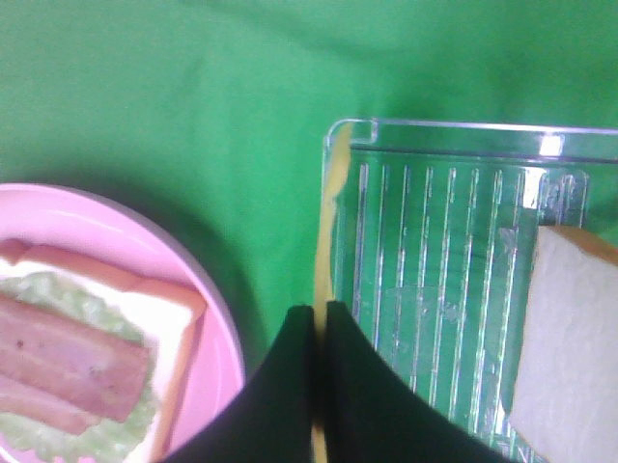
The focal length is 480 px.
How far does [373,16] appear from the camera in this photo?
23.9 cm

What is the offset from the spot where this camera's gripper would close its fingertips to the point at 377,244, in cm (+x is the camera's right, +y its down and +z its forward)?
(3.6, -1.5, 13.8)

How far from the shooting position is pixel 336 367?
8.8cm

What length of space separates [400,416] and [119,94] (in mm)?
238

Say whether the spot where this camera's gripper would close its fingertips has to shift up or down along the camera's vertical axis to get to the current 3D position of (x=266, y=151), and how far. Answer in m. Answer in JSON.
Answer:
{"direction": "up", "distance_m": 0.064}

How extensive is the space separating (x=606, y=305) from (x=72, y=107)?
0.269 meters

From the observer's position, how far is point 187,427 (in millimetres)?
280

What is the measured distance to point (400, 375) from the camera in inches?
10.54

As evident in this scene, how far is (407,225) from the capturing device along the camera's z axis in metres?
0.255

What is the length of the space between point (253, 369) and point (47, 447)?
0.124m

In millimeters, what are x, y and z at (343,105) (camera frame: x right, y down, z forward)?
(18, -56, 248)

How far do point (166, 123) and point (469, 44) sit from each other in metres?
0.160

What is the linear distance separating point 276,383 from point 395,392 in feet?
0.065

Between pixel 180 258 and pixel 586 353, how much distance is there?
0.594ft

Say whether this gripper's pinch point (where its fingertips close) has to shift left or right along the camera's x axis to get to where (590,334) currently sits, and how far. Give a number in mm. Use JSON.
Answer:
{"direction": "right", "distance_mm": 112}

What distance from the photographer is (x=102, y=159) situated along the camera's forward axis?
0.873 ft

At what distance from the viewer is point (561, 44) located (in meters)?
0.233

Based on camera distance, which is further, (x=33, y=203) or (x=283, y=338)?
(x=33, y=203)

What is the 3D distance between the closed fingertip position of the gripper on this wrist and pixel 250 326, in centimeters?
15.9

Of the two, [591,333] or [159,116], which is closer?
[591,333]

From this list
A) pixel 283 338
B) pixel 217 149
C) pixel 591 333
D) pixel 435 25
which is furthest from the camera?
pixel 217 149

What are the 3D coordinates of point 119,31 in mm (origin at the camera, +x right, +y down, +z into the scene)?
(-98, -95, 252)

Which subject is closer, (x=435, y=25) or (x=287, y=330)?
(x=287, y=330)

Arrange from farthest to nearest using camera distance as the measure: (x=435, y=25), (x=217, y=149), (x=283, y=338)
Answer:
(x=217, y=149) → (x=435, y=25) → (x=283, y=338)

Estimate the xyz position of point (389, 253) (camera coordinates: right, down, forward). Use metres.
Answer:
(0.043, 0.021, 0.258)

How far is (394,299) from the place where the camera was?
0.858ft

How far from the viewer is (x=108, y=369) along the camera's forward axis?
25.3cm
